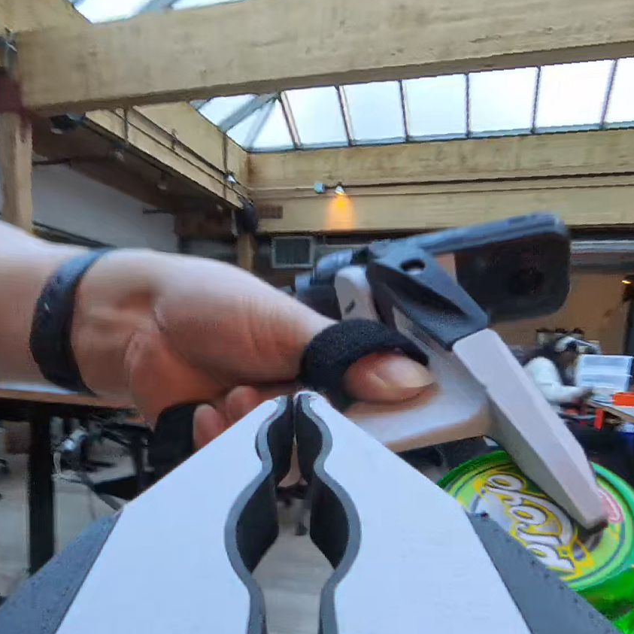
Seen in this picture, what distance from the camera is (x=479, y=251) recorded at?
0.903 feet

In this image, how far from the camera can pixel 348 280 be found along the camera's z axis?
24.9cm

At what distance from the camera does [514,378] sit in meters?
0.166

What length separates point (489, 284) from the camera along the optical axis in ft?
0.920

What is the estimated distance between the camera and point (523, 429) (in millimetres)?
153

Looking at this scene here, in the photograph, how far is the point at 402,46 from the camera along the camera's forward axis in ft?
14.630

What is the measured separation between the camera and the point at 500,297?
0.283m

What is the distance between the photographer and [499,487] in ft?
0.510
